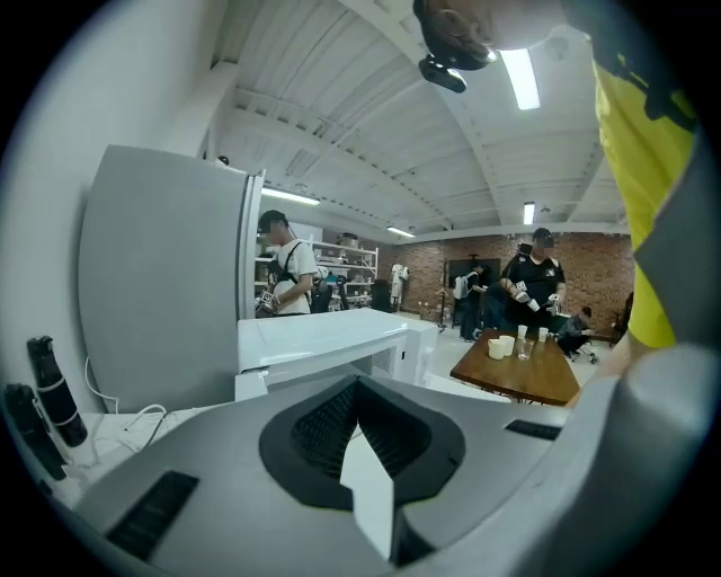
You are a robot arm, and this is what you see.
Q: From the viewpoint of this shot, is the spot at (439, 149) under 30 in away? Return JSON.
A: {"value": false}
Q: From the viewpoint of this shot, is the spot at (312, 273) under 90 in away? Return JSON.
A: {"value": true}
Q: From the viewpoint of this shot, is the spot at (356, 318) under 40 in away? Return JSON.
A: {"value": true}
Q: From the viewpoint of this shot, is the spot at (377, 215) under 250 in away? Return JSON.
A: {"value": true}
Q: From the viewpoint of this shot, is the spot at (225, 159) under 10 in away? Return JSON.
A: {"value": false}
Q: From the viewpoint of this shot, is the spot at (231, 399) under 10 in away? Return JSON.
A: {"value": false}
